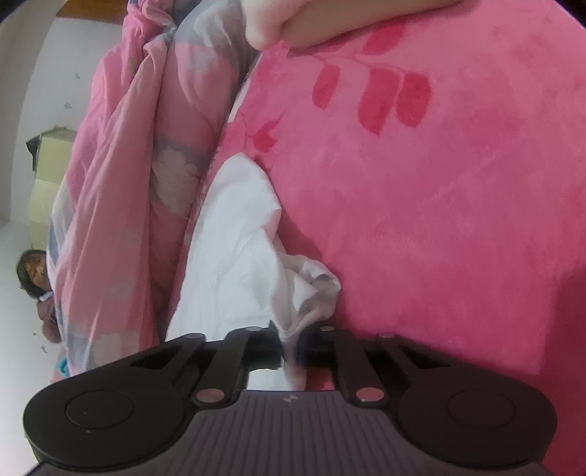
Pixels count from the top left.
Pick the nearer of the quilt at <147, 147> and the spot at <494, 288>. Answer in a sentence.
Of the quilt at <147, 147> and the spot at <494, 288>, the one in front from the camera's view is the spot at <494, 288>.
How far is the spot at <210, 419> from where the picture was taken? Answer in a sentence.
Along the camera's viewing axis, the spot at <210, 419> is 4.9 centimeters out.
Which sits in front relative to the camera, the spot at <73, 166> or the spot at <437, 303>? Answer in a sentence.
From the camera's viewpoint, the closer of the spot at <73, 166> and the spot at <437, 303> is the spot at <437, 303>.
